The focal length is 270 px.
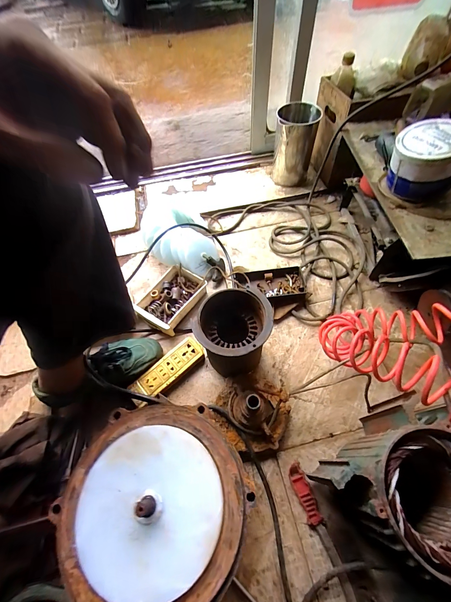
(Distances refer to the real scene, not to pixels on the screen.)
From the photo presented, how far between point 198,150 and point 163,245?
0.54 metres

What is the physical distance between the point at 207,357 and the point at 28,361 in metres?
0.45

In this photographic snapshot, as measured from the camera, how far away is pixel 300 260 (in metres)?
0.79

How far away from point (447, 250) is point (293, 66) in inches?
26.61

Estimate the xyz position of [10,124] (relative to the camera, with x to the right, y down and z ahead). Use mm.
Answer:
(-124, -102, 156)

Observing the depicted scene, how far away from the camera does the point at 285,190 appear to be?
92.6cm

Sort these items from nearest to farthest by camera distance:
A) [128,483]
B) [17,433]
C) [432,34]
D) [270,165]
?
[128,483], [17,433], [432,34], [270,165]

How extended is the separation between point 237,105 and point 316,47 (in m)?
0.48

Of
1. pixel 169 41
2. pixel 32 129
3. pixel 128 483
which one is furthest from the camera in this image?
pixel 169 41

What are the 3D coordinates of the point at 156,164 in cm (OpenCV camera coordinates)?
(-26.8, -53.4, 105.6)

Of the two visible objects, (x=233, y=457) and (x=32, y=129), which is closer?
(x=32, y=129)

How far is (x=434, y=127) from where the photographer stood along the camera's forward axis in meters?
0.54

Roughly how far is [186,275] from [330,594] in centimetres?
69.1

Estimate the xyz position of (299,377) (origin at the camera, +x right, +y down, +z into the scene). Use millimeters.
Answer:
(170, 176, 626)

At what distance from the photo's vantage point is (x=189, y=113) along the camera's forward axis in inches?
43.00

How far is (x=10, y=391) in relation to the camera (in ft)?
2.11

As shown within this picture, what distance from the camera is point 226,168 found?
0.99 m

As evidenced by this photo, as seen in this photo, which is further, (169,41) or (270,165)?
(169,41)

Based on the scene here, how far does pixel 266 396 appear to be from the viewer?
0.55 m

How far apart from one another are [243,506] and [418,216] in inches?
24.26

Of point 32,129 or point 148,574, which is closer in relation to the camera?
point 32,129

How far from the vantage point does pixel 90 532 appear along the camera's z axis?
202mm

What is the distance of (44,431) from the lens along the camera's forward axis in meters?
0.53
